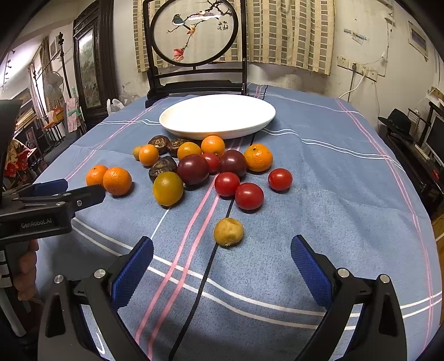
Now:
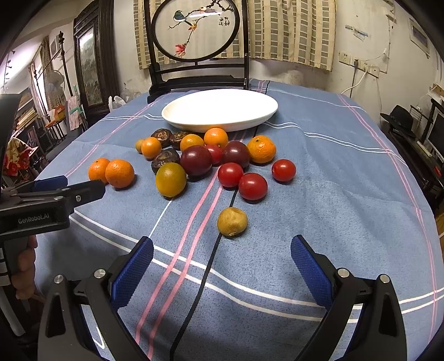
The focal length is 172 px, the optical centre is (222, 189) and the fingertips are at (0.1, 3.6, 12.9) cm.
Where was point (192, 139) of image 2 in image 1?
[189, 147]
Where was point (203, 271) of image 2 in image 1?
[200, 281]
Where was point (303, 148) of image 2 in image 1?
[300, 156]
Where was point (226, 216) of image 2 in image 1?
[223, 227]
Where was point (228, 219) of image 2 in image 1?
[224, 230]
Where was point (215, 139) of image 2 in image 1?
[212, 147]
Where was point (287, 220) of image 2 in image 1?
[283, 230]
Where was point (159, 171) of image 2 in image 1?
[157, 180]
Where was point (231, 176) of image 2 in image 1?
[228, 186]
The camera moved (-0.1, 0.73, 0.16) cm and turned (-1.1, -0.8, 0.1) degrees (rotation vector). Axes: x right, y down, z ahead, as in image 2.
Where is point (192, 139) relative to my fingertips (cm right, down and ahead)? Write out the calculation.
In image 1: (189, 147)
Lens distortion: small
With the camera's turn undone = (189, 147) rotated by (1.1, 0.8, -0.1) degrees = (191, 144)
Disparity in y = 144 - 139 = 5 px, too small to triangulate
Depth by eye ~ 23.8 cm
Right of the camera ~ -4.5 cm
Down from the camera ~ -7.2 cm
Offset = (right, down, depth) - fingertips = (-4.5, -7.2, 23.8) - (0.1, 3.6, 12.9) = (-4.6, -10.8, 10.9) cm
Would the fingertips close on that exact spot? no
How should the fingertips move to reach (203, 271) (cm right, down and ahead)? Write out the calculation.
In image 1: (200, 281)
Lens distortion: too large to triangulate
Depth by eye ~ 13.5 cm
Right of the camera ~ -1.7 cm
Down from the camera ~ 7.2 cm
Offset = (right, down, depth) - fingertips = (-1.7, 7.2, 13.5) - (0.1, 3.6, 12.9) = (-1.8, 3.6, 0.6) cm
Would the fingertips close on that exact spot? no
